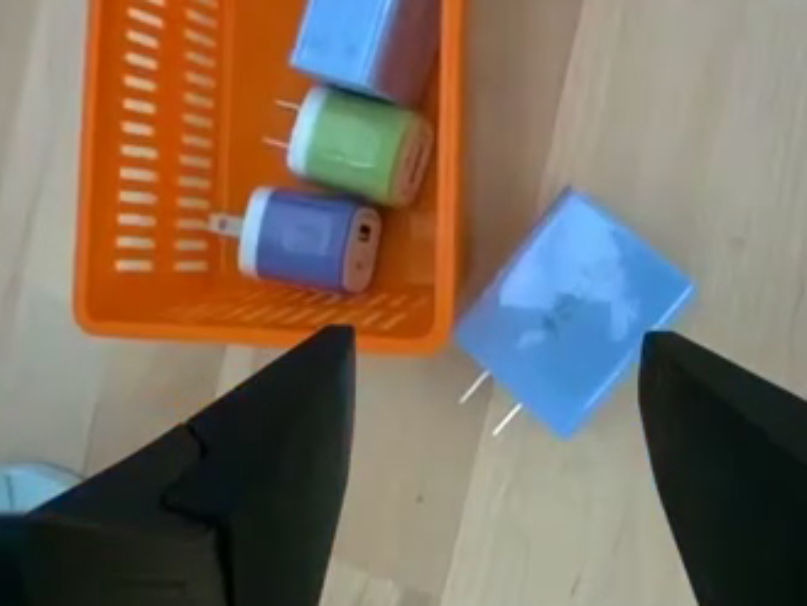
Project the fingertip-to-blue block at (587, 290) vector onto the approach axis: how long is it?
9.9 centimeters
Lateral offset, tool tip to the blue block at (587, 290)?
3.4 centimeters right
